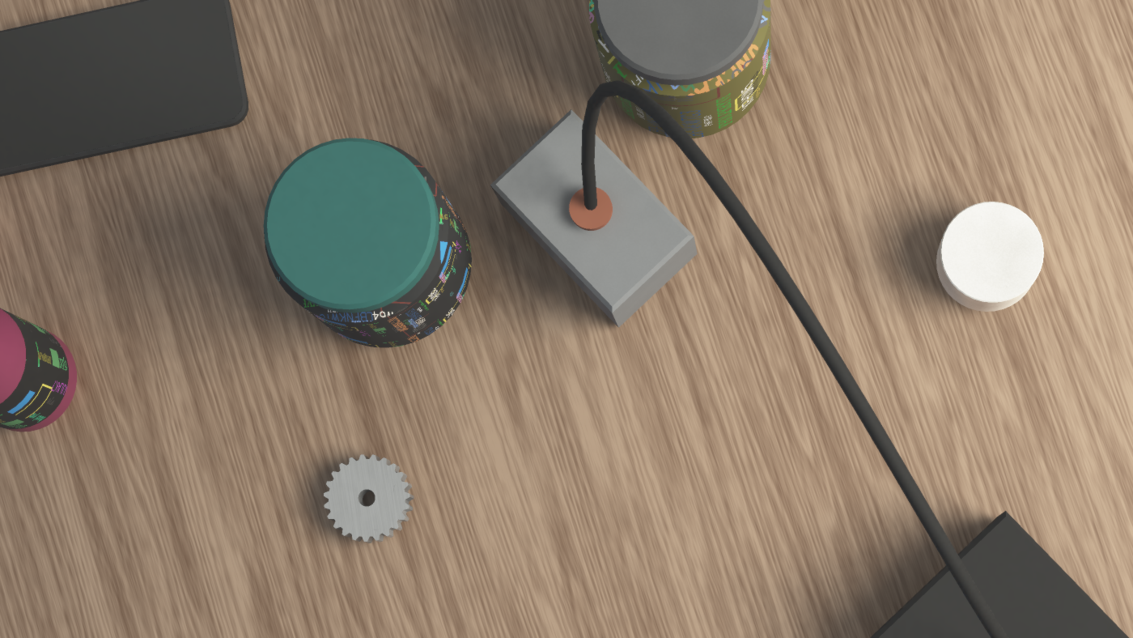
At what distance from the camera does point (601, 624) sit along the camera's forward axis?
1.218m

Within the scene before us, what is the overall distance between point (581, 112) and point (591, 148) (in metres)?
0.119

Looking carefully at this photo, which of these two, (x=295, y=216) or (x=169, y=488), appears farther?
(x=169, y=488)

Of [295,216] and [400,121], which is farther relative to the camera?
[400,121]

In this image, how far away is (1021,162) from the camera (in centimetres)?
123.3

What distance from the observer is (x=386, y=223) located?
1.136 meters

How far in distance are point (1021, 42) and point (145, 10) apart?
43.8 cm

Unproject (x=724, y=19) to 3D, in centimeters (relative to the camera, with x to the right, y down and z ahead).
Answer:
(7.1, -13.5, 113.4)

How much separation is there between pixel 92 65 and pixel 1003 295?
0.466 meters

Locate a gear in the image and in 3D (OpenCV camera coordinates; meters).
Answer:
(354, 491), at (-0.103, 0.084, 1.224)

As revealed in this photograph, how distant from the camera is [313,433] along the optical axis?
1243 mm

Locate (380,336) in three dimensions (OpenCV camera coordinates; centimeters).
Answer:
(-8.8, 0.8, 120.0)

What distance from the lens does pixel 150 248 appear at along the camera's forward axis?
126.3cm

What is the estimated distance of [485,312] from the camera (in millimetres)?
1244

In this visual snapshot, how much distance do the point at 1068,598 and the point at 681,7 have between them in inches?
12.69

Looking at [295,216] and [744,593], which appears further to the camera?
[744,593]

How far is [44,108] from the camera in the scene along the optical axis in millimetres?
1269

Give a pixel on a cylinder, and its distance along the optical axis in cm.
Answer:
[990, 256], 119.7 cm

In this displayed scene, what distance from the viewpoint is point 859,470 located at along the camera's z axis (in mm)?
1219
